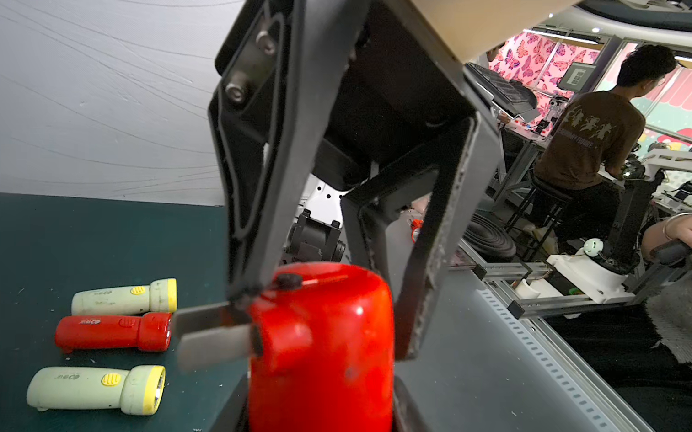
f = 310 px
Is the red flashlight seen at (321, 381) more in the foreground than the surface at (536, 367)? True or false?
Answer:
True.
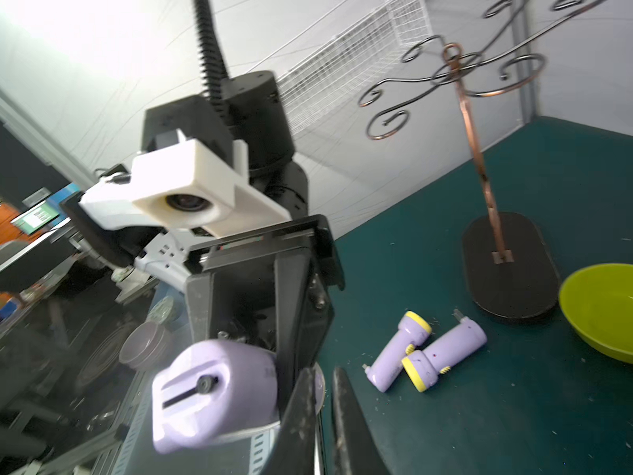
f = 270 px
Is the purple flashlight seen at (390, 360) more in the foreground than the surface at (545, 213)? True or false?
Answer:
True.
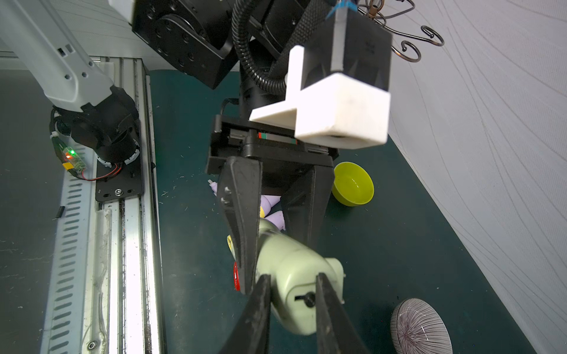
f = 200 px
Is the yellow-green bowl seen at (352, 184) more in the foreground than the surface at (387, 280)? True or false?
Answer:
False.
